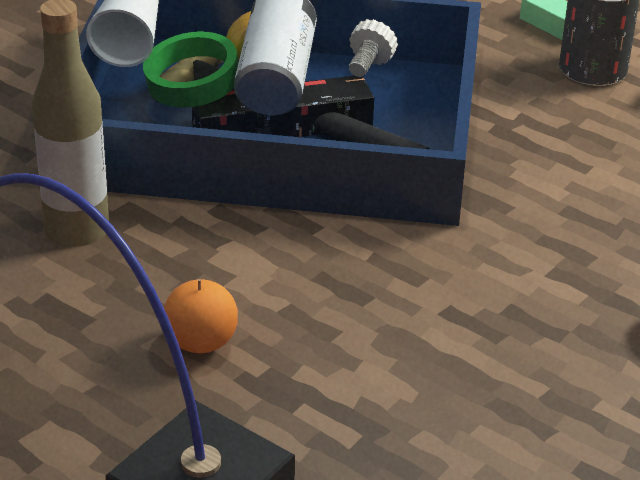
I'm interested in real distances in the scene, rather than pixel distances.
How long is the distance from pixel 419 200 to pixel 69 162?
326mm

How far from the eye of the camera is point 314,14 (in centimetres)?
158.1

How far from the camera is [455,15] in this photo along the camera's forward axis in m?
1.68

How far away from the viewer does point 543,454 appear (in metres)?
1.25

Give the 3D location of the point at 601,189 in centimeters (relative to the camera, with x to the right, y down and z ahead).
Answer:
(27.4, -4.9, 154.4)

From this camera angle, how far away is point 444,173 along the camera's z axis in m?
1.46

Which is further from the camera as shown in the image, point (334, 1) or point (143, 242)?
point (334, 1)

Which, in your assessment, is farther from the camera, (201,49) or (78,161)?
(201,49)

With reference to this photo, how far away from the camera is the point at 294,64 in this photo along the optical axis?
150.7 centimetres

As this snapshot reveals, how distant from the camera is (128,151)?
148.8 centimetres

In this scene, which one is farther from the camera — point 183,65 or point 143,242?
point 183,65

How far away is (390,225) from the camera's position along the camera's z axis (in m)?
1.49

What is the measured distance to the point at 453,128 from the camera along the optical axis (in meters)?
1.62

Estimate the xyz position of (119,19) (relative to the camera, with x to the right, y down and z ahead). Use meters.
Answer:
(-0.208, -0.228, 1.642)

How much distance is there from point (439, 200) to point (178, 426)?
391mm

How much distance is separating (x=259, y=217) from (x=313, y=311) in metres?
0.15

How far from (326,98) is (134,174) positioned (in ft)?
0.71

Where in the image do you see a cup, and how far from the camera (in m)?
(123, 31), 1.635 m
